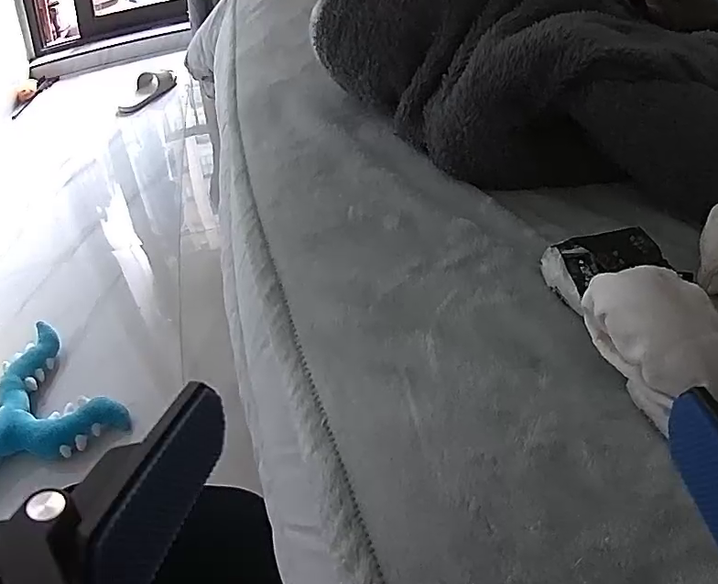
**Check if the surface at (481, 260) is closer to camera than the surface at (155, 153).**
Yes.

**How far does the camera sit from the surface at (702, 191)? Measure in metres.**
0.31 metres.

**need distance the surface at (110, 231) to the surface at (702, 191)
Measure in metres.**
1.11 metres.

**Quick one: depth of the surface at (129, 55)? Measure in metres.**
1.88 metres.

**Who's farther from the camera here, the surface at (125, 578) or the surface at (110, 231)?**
The surface at (110, 231).

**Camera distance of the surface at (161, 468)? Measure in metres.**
0.09 metres.

